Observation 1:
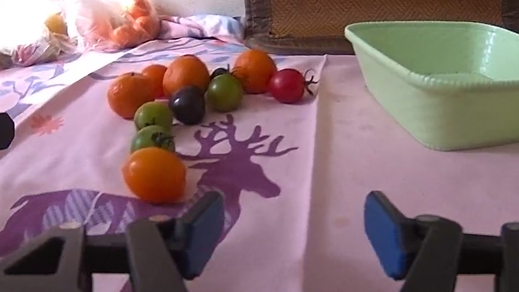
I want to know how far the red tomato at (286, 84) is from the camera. 32.0 cm.
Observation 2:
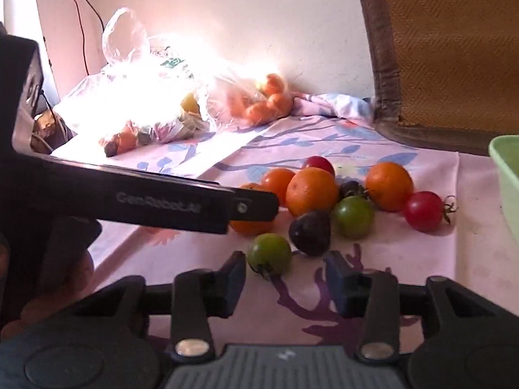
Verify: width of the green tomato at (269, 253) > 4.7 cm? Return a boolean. False
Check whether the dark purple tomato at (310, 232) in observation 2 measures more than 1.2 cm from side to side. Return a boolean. True
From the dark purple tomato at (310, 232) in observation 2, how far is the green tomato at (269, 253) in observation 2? 3.0 cm
